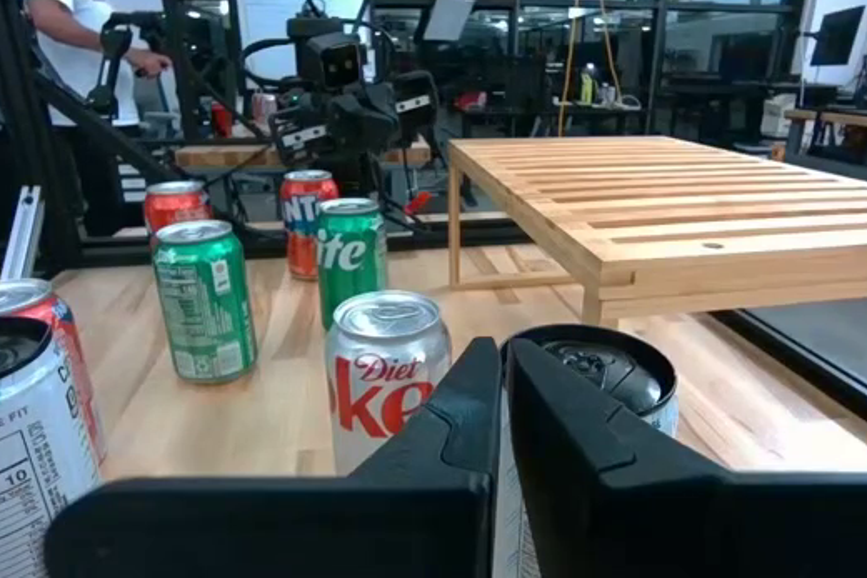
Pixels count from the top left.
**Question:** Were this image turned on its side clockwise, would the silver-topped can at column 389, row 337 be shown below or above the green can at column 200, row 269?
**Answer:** below

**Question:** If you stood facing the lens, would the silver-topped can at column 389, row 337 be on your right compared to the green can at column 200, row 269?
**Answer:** no

